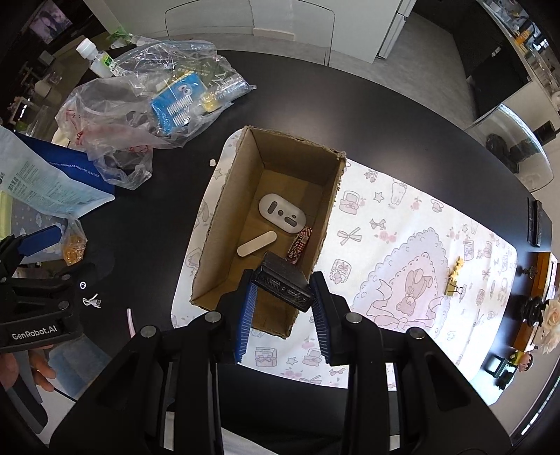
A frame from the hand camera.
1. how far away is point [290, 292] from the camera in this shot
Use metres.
0.114 m, roughly.
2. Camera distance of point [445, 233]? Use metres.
0.326 m.
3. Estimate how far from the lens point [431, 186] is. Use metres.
Depth: 0.334 m.
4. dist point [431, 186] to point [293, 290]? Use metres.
The distance is about 0.371 m.
